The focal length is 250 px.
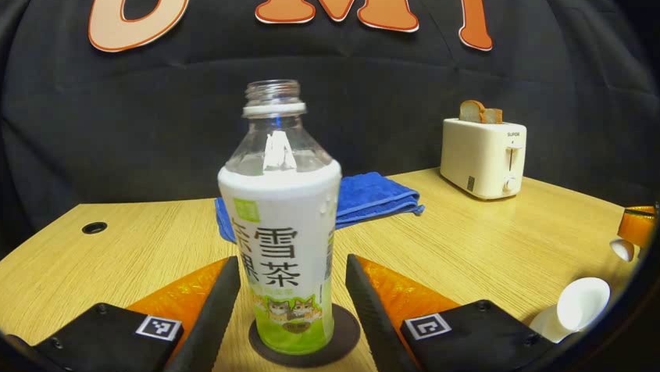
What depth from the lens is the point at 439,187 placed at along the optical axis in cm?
53.2

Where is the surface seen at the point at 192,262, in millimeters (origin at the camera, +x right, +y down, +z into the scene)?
(-173, 120, 278)

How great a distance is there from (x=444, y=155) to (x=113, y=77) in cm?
78.1

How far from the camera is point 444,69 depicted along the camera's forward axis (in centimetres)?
55.4

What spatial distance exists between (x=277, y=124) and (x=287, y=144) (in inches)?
0.45

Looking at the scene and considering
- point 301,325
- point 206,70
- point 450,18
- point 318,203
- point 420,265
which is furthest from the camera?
point 450,18

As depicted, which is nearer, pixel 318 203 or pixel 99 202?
pixel 318 203

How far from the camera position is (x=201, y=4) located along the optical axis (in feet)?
1.06

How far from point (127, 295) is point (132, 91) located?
0.44 m

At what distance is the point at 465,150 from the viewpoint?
48.2cm

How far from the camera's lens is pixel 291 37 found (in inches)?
16.21

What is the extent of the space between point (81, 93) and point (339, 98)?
1.954 feet

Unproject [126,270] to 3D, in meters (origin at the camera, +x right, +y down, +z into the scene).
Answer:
(-0.255, 0.139, 0.231)

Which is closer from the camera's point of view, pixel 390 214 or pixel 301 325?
pixel 301 325

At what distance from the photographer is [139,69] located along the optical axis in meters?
0.34

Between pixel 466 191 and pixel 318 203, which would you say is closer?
pixel 318 203

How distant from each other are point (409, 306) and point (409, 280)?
0.03m

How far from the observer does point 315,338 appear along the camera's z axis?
149 mm

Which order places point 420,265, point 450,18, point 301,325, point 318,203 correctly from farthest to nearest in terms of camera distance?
point 450,18 > point 420,265 > point 301,325 > point 318,203

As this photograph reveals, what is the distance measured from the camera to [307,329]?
141mm

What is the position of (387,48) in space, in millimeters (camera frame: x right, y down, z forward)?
(143, -345, 477)

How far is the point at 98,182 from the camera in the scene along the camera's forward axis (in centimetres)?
40.9

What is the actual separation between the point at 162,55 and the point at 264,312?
522mm
